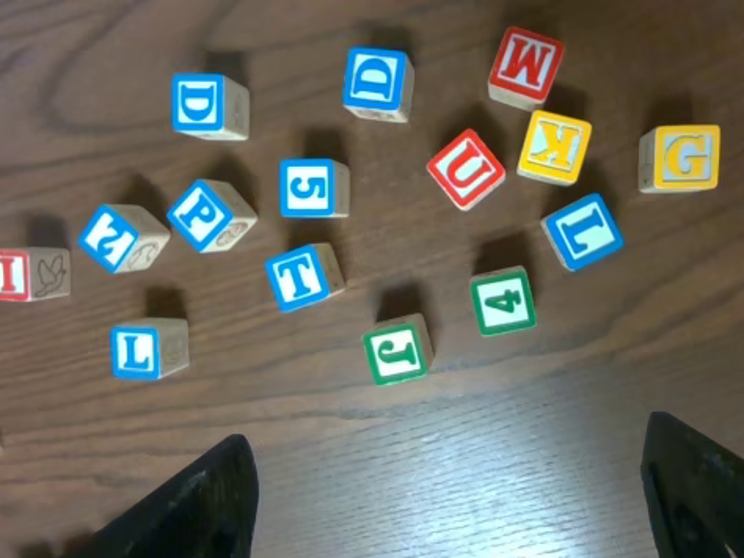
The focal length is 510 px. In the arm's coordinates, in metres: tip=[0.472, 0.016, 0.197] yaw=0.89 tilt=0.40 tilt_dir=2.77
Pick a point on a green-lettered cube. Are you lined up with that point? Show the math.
Green-lettered cube: pixel (499, 288)
Spot straight below the gripper: (477, 331)
Offset right in the image ≈ 0.011 m
Offset up in the image ≈ 0.023 m
Image right, in the arm's axes = (cos(yaw), sin(yaw)) = (cos(0.89), sin(0.89)) = (0.629, 0.777)
Image up, in the arm's axes = (-sin(yaw), cos(yaw)) = (-0.777, 0.629)
Move = offset right · image right + offset up · image up = 0.011 · (0.629, 0.777) + 0.023 · (-0.777, 0.629) = (-0.011, 0.023) m
New position = tip + move = (0.472, 0.016) + (-0.011, 0.023) = (0.461, 0.039) m
Distance to move = √((-0.011)² + 0.023²) = 0.025 m
Lined up (within 0.02 m)? 0.025 ≥ 0.02, so no
